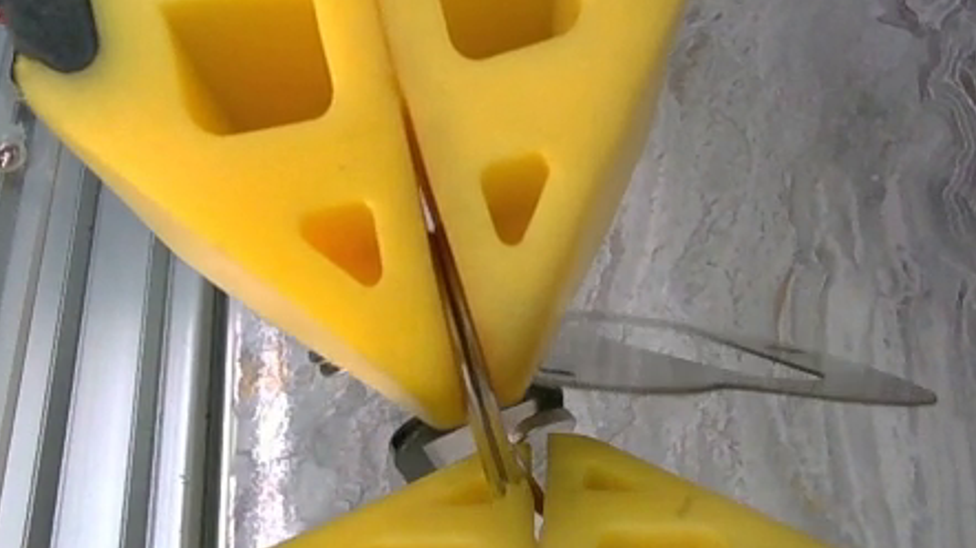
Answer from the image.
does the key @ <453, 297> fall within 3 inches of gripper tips yes
